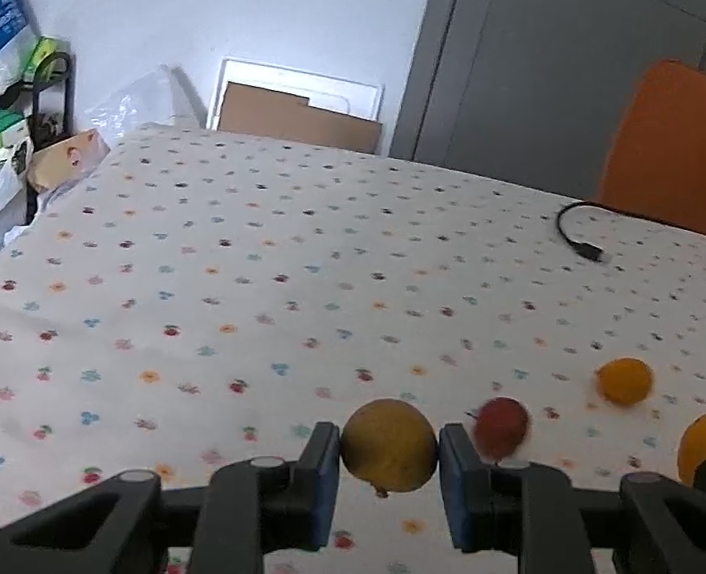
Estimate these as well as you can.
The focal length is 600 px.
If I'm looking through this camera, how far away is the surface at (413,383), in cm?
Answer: It's about 26.5 cm away.
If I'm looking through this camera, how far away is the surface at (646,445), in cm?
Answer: It's about 25.5 cm away.
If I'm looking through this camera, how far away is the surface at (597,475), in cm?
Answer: It's about 23.4 cm away.
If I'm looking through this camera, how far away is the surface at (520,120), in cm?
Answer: It's about 164.6 cm away.
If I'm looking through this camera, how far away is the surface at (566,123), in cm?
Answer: It's about 164.0 cm away.
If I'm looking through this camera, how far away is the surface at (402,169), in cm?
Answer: It's about 49.3 cm away.
